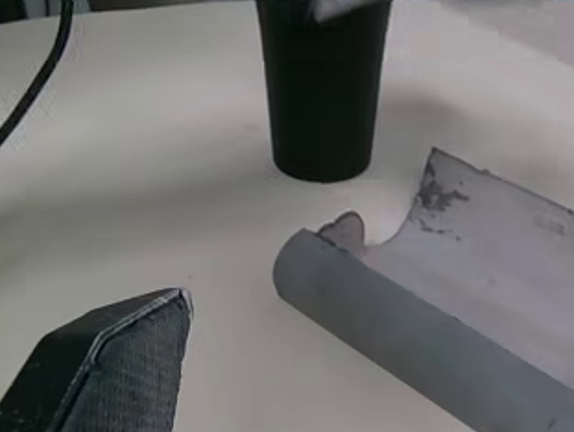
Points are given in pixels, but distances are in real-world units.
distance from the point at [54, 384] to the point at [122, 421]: 10 millimetres
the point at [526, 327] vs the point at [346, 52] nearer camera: the point at [526, 327]
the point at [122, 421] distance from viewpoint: 77 millimetres
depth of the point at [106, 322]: 82 millimetres
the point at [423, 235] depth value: 372 millimetres
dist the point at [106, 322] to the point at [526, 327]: 261 millimetres
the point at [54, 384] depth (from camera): 71 millimetres
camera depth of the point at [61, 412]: 67 millimetres
